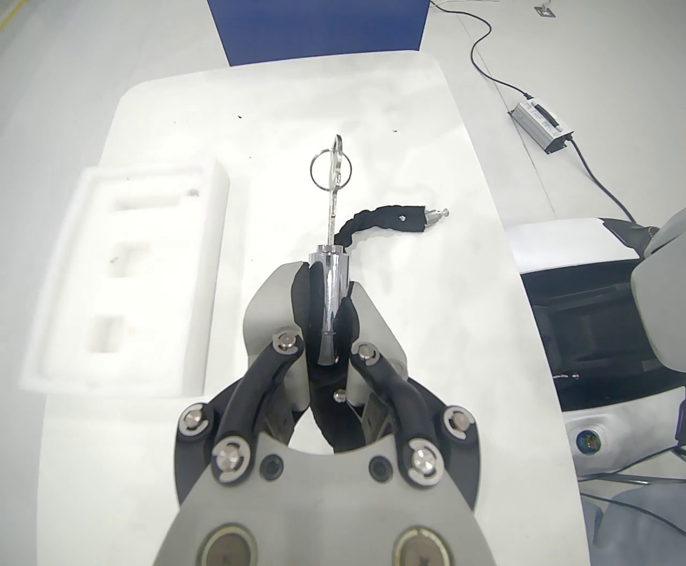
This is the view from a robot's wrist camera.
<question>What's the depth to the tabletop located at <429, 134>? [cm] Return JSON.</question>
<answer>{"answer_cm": 39.1}</answer>
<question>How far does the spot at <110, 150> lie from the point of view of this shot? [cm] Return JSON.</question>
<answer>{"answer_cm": 40.8}</answer>
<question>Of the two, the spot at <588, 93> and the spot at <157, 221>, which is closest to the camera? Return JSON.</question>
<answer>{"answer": "spot at <157, 221>"}</answer>
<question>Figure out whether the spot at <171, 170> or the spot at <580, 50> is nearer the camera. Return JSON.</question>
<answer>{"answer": "spot at <171, 170>"}</answer>
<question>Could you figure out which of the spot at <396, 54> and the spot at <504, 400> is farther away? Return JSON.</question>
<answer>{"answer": "spot at <396, 54>"}</answer>
